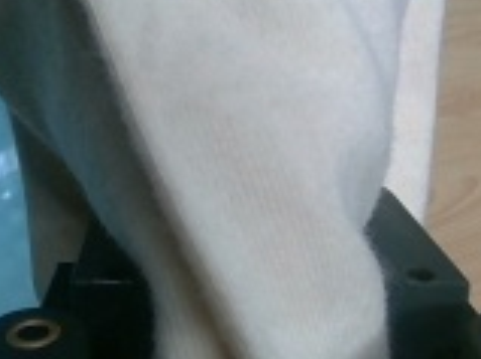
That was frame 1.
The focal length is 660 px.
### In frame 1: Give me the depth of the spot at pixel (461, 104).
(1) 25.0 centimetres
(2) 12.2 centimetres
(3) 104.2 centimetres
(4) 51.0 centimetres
4

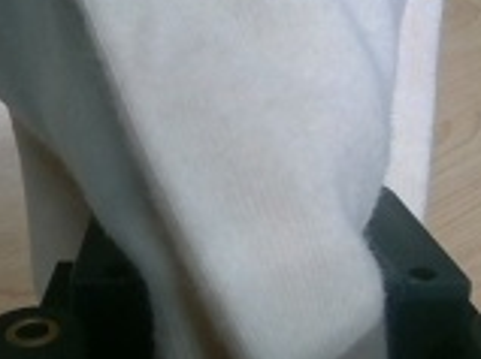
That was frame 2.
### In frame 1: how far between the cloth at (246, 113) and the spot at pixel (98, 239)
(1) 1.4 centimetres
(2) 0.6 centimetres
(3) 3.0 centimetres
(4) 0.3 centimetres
3

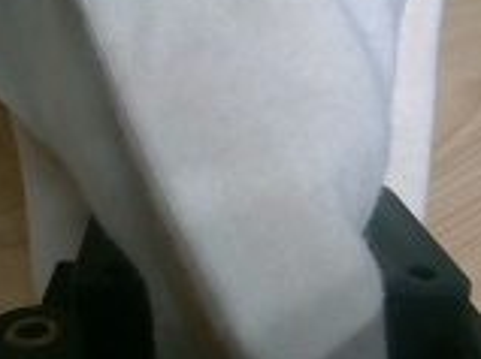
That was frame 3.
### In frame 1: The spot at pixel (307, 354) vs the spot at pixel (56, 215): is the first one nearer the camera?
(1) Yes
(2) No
1

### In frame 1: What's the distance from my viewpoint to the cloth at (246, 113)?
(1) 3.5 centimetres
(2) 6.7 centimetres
2

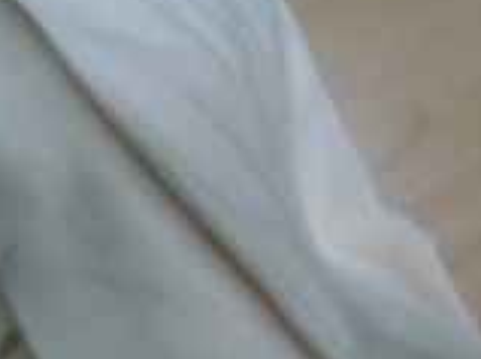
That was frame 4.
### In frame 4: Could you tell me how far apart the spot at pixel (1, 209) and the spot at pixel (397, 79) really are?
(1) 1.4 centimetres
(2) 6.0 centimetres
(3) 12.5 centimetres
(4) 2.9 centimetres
3

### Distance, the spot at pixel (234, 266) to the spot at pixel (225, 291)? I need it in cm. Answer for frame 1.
0.3 centimetres

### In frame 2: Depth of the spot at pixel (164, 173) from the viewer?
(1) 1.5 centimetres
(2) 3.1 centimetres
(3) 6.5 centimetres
3

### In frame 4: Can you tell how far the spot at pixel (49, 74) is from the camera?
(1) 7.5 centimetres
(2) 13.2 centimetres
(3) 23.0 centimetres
2

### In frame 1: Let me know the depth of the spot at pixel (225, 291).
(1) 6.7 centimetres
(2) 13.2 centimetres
1

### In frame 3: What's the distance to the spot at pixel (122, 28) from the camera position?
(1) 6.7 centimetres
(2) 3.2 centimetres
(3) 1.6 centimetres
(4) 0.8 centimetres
1

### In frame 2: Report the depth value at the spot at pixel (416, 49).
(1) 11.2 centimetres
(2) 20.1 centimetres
1

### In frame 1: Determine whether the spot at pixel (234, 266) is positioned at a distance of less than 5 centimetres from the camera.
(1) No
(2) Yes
1

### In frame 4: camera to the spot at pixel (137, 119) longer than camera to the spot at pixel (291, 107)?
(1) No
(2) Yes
1

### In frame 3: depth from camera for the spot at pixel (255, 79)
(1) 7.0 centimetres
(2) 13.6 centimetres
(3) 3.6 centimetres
1

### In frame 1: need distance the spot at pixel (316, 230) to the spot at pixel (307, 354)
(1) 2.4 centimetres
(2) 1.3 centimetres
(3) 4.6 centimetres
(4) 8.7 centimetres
2

